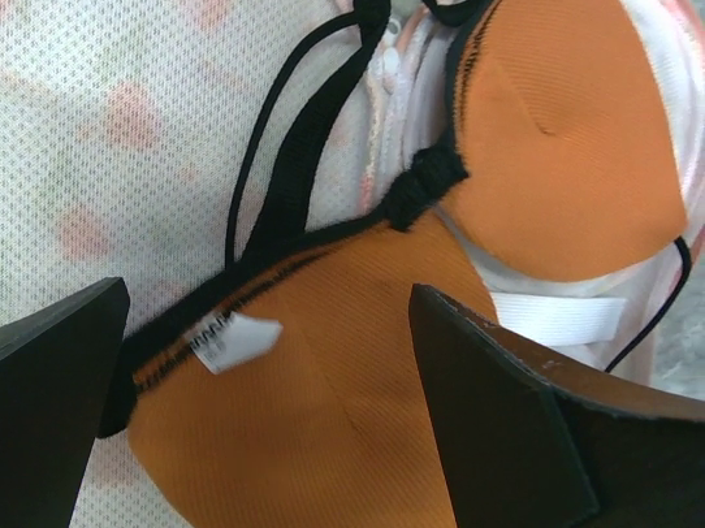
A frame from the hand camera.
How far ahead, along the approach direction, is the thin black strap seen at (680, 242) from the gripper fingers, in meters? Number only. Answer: 0.075
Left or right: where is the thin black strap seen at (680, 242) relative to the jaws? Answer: right
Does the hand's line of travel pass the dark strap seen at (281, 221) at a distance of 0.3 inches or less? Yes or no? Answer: No
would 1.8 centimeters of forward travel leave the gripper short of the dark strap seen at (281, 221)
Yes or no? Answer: Yes
